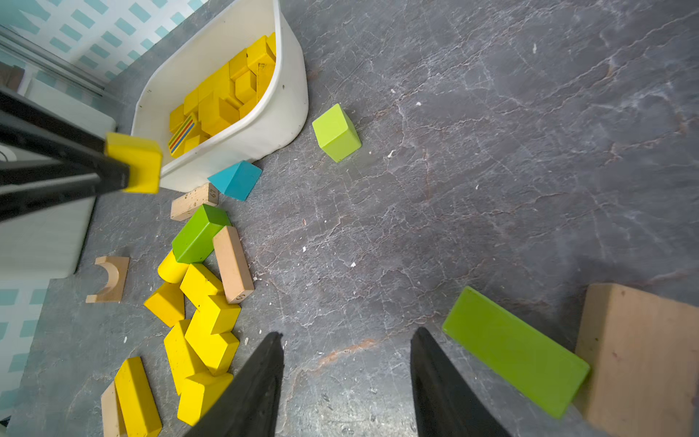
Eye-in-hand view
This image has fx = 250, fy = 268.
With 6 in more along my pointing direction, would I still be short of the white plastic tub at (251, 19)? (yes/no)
yes
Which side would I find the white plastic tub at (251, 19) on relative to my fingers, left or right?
Left, I think.
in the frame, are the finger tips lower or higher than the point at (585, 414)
In the frame, the finger tips appear higher than the point at (585, 414).
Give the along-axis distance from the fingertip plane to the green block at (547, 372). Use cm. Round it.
Close to 1 cm.
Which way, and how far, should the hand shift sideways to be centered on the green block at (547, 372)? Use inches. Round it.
4 in right or so.
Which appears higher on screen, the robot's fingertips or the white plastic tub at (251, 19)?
The white plastic tub at (251, 19) is higher in the camera image.
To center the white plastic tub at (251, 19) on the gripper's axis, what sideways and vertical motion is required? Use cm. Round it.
You'd move 11 cm left and 15 cm up.
